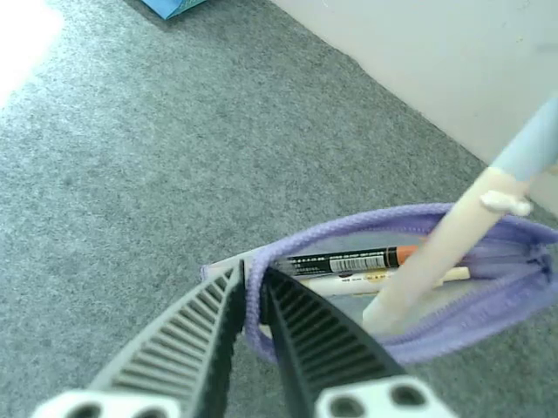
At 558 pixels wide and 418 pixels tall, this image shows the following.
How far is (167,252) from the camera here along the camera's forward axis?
1.001 ft

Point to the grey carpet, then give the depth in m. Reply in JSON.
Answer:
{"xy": [157, 158], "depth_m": 0.337}

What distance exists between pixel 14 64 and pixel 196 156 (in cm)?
16.6

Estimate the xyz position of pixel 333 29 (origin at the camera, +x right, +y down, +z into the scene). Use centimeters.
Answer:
(6.7, -21.5, 47.2)

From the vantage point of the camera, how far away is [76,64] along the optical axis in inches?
13.74

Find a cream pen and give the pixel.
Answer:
(350, 282)

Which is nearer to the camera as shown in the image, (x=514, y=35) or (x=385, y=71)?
(x=514, y=35)

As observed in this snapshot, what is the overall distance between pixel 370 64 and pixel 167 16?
0.238 m

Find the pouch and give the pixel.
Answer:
(454, 344)

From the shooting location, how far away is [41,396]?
0.239 m

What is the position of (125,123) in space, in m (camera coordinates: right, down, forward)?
(-0.131, -0.074, 0.340)

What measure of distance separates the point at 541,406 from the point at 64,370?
0.407 meters

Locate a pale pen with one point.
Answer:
(435, 252)

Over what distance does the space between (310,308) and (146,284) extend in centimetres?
20.8

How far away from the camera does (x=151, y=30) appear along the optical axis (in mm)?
395

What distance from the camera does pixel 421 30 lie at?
1.401 feet

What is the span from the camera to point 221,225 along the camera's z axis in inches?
13.00

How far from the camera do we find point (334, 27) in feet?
1.542

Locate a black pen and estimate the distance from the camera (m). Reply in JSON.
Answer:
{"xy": [343, 262], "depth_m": 0.157}

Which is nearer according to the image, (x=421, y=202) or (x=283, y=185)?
(x=283, y=185)

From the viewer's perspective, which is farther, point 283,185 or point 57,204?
point 283,185

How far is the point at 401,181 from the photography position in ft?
1.401
